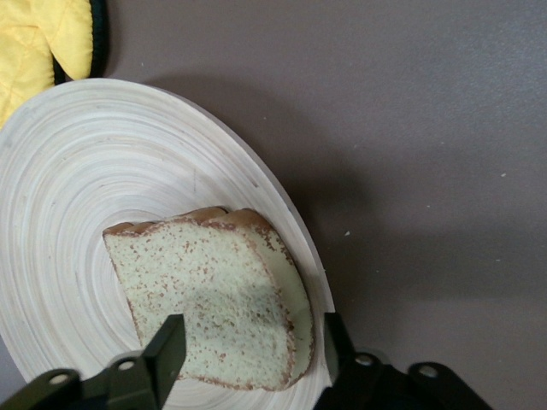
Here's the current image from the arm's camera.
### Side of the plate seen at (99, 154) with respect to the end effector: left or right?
left

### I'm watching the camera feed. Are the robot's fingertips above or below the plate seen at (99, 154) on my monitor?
below

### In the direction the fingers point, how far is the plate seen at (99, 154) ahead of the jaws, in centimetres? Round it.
7 cm

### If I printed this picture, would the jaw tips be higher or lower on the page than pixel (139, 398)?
higher

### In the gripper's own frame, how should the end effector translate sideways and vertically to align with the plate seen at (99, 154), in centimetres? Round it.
left by 11 cm, up by 9 cm

